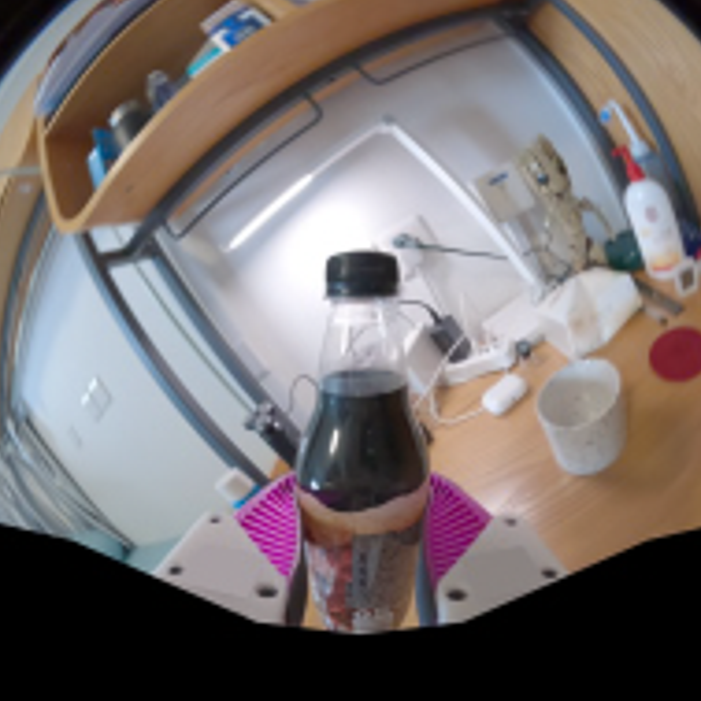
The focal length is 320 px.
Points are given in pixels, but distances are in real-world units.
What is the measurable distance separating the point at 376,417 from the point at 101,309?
0.882 meters

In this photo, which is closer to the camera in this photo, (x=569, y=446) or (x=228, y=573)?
(x=228, y=573)

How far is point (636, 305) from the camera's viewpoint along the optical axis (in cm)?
28.5

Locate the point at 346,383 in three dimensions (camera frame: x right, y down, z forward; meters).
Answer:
(-0.001, 0.010, 0.097)

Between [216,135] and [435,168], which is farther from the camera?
[435,168]

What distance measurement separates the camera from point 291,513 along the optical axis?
10.2cm

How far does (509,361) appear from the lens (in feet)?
1.361

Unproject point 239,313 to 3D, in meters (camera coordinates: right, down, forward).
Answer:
(-0.217, -0.071, 0.604)

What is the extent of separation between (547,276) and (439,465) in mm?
361

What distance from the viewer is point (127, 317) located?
402mm

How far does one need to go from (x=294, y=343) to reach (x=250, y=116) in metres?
0.409

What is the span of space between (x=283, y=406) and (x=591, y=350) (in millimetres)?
568

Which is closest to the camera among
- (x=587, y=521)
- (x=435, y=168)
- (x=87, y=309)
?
(x=587, y=521)

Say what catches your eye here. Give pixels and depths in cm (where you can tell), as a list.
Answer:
- white cup [580,409]: 25.5 cm
- small stuffed toy [550,194]: 34.0 cm
- wooden shelf [280,57]
- black cap [361,280]: 9.2 cm
- clear plastic bottle [361,446]
- wooden table [502,484]: 27.9 cm

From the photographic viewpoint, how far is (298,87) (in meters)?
0.331

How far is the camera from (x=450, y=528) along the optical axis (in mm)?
91

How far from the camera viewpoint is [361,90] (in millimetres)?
430

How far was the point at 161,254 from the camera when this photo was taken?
549 mm
